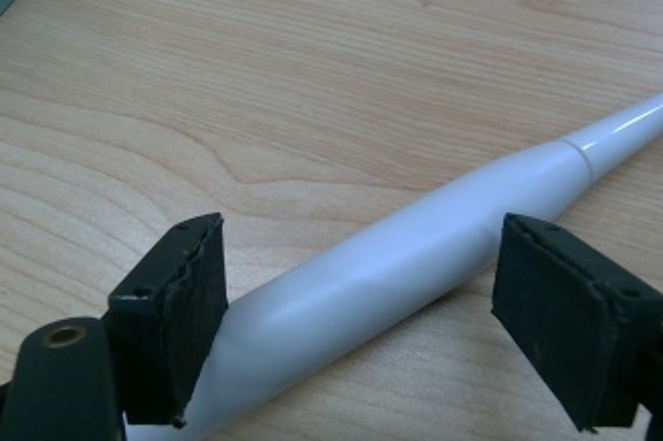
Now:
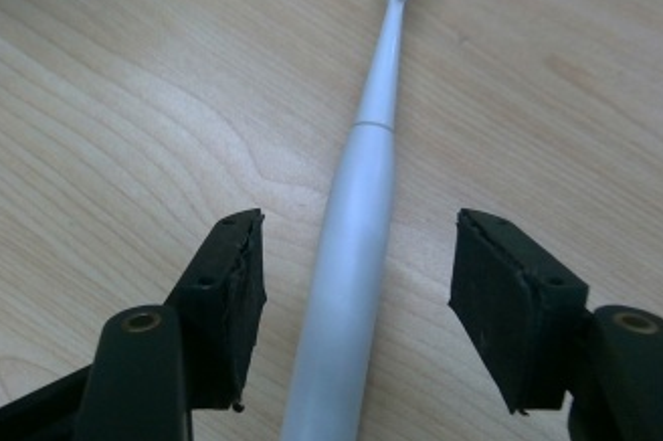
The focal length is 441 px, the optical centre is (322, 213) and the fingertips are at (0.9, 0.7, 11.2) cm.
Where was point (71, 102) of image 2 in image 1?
[2, 159]
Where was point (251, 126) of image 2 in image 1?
[216, 133]
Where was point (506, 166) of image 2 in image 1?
[519, 104]
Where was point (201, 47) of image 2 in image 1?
[147, 74]
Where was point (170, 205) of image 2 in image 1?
[130, 239]
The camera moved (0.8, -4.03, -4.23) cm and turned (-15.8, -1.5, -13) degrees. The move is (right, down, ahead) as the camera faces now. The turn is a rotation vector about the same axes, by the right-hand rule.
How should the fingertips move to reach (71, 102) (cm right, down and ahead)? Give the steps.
Same point in image 1: (2, 159)
Lens distortion: small
Corrected for the turn = (2, 159) rotated by (15.8, 1.5, 13) degrees = (25, -47)
Shift in y = -47 - 102 = -149 px
Pixels from centre = -47 - 213 = -260 px
Depth = (focal length × move down - pixels from centre × move ahead) / shift = (441 × (-4.03) - (-260) × (-4.23)) / (-149) = (-1777.23 - 1099.8) / (-149) = -2877.03 / (-149) = 19.3 cm
Right of the camera = (x - centre x) × depth / focal length = (71 - 322) × 19.3 / 441 = -11.0 cm
Down from the camera = (y - centre y) × depth / focal length = (102 - 213) × 19.3 / 441 = -4.9 cm
From the fingertips = (right, down, depth) - fingertips = (-11.0, -4.9, 19.3) - (0.9, 0.7, 11.2) = (-11.9, -5.6, 8.1) cm
Between the fingers? no
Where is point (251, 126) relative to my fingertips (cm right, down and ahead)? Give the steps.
Same point in image 1: (216, 133)
Lens distortion: small
Corrected for the turn = (216, 133) rotated by (15.8, 1.5, 13) degrees = (255, -25)
Shift in y = -25 - 126 = -151 px
Pixels from centre = -25 - 213 = -238 px
Depth = (focal length × move down - pixels from centre × move ahead) / shift = (441 × (-4.03) - (-238) × (-4.23)) / (-151) = (-1777.23 - 1006.74) / (-151) = -2783.97 / (-151) = 18.4 cm
Right of the camera = (x - centre x) × depth / focal length = (251 - 322) × 18.4 / 441 = -3.0 cm
Down from the camera = (y - centre y) × depth / focal length = (126 - 213) × 18.4 / 441 = -3.6 cm
From the fingertips = (right, down, depth) - fingertips = (-3.0, -3.6, 18.4) - (0.9, 0.7, 11.2) = (-3.9, -4.3, 7.2) cm
Between the fingers? no
